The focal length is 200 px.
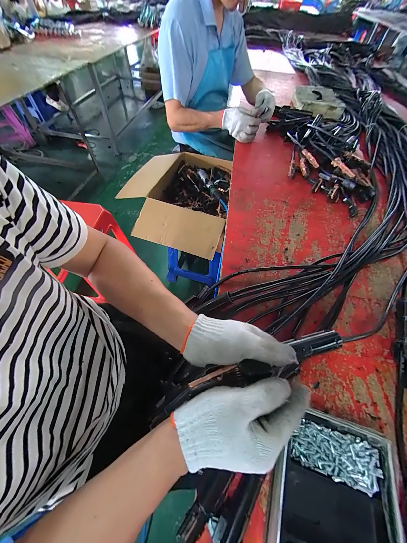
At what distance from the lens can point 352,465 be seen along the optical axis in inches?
10.95

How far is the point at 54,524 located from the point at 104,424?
0.121 m

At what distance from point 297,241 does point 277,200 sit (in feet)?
0.600

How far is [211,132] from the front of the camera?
38.62 inches

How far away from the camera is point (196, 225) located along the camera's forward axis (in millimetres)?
719

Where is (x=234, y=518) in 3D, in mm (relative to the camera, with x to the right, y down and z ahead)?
(42, 323, 256)

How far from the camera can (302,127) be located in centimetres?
86.7

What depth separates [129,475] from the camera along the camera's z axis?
196mm

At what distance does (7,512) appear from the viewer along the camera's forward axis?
0.185 m

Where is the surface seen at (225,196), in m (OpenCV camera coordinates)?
(0.103, -0.346, 0.898)

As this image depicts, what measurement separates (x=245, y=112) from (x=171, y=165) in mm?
399

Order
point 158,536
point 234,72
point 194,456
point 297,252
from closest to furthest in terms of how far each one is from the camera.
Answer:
point 194,456 < point 297,252 < point 158,536 < point 234,72

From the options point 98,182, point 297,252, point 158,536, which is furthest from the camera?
point 98,182

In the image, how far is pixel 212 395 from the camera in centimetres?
21.0

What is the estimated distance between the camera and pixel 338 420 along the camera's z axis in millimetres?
301

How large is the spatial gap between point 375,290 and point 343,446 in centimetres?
35.5

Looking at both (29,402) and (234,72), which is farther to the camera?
(234,72)

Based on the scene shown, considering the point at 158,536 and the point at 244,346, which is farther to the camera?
the point at 158,536

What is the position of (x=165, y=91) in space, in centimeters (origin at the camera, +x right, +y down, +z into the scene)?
(-15.2, -73.2, 80.3)

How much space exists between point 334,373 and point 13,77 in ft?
7.585

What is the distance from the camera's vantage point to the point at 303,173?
0.718 metres

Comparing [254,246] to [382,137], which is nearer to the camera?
[254,246]

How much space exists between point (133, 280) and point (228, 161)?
2.948 ft
